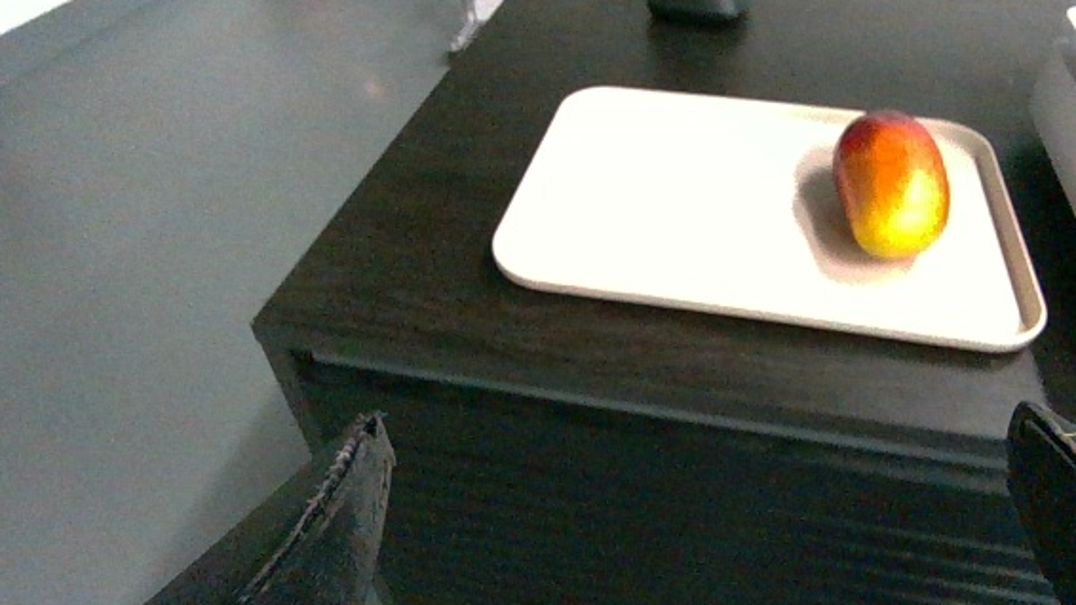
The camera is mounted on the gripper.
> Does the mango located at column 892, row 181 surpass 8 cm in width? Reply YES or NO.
NO
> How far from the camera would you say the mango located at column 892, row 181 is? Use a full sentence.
The depth at the mango located at column 892, row 181 is 42.2 cm.
